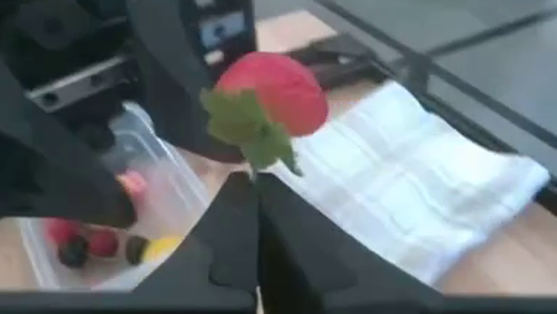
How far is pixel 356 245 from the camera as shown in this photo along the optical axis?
7.5 cm

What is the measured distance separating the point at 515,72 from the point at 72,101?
93.64 inches

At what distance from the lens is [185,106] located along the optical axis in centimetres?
15.7

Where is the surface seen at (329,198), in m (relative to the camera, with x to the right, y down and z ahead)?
(0.039, 0.033, 0.400)

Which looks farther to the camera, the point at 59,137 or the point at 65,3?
the point at 65,3

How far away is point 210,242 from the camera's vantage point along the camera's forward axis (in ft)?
0.240

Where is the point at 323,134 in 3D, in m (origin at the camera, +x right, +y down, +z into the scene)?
(0.040, -0.022, 0.454)

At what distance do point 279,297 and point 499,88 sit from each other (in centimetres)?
228.8

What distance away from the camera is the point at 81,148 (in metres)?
0.131

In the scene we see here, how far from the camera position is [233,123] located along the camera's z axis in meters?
0.109

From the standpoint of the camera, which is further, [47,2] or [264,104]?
[47,2]

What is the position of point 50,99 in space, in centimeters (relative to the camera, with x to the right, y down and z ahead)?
(-8.7, -2.2, 17.2)

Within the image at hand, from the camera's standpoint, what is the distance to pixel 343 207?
39.3 centimetres

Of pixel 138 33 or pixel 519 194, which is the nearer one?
pixel 138 33

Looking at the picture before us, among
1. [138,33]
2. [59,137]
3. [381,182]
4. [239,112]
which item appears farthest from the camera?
[381,182]

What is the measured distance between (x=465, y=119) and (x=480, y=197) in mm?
119

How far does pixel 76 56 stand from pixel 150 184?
0.270 meters

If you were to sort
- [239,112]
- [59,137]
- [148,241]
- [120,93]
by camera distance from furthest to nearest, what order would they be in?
[148,241] → [120,93] → [59,137] → [239,112]

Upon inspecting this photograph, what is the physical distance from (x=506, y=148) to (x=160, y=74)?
0.389 m

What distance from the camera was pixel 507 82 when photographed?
7.182 feet

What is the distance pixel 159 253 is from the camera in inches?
13.46

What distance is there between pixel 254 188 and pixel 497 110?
214.6 cm

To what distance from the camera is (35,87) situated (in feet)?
0.560
